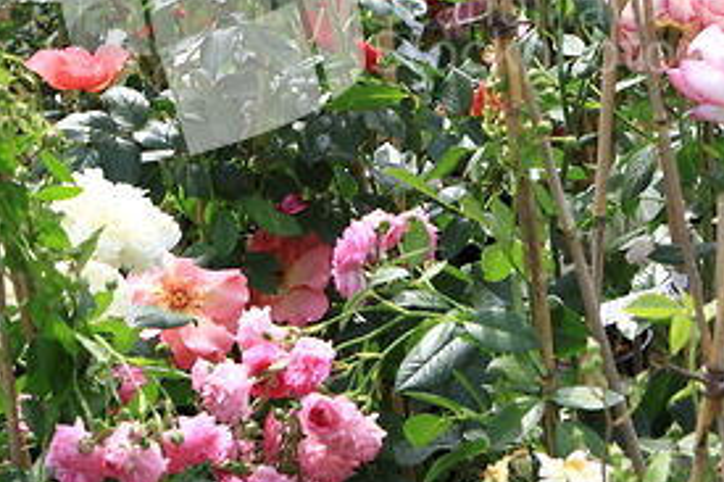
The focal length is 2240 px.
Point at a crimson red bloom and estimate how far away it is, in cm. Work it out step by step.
Location: (80, 67)
Edge pixels: (27, 67), (122, 67)
Size in pixels = 122 - 27 = 95 px
Real size: about 8.4 cm
Depth = focal length * real size / size in pixels = 2240 * 8.4 / 95 = 198.1 cm
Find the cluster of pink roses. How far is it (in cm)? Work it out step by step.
Location: (238, 433)
Edge pixels: (53, 470), (375, 417)
Size in pixels = sqrt((375 - 53)^2 + (470 - 417)^2) = 326 px
Real size: about 25.2 cm
Depth = focal length * real size / size in pixels = 2240 * 25.2 / 326 = 173.2 cm
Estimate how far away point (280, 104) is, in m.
2.060
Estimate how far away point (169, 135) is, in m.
2.051
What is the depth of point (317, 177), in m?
2.085
